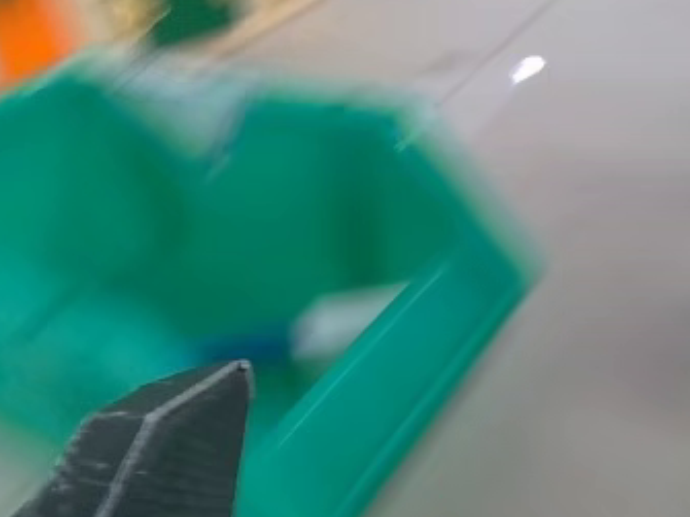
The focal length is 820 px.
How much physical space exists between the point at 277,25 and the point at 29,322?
37.6 cm

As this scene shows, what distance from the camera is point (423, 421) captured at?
20.3 centimetres

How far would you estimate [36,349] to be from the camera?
19.6 centimetres

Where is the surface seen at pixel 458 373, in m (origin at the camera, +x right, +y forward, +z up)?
(0.030, 0.214, -0.031)

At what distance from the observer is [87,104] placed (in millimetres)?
281

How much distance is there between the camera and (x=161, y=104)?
283 millimetres

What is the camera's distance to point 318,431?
18.0 cm

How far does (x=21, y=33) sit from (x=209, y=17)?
12.2 cm

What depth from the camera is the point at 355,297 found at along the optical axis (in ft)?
0.86

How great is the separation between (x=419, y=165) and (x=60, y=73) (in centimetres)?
12.1

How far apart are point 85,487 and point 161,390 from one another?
19mm

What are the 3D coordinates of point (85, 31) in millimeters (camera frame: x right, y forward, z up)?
(-123, 417, 107)

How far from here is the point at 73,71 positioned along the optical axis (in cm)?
27.8

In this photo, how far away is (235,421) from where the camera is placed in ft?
0.31

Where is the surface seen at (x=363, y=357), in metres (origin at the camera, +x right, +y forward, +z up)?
(0.005, 0.193, -0.024)

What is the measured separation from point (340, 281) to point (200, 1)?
0.891ft

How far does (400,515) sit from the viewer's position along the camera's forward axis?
207 millimetres
